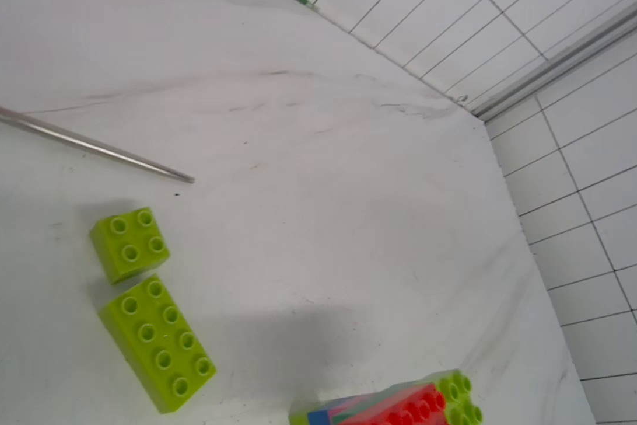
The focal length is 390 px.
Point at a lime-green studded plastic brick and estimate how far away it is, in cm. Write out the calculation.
Pixel: (143, 320)
Edge pixels: (126, 292), (191, 395)
Size in pixels = √((191 - 126)² + (395 - 292)²) = 122 px
Physical size ≈ 6.3 cm
Depth = focal length × physical size / size in pixels = 390 × 6.3 / 122 = 20.1 cm
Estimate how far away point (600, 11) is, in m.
0.62
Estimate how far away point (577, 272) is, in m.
0.66
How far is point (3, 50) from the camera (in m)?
0.24
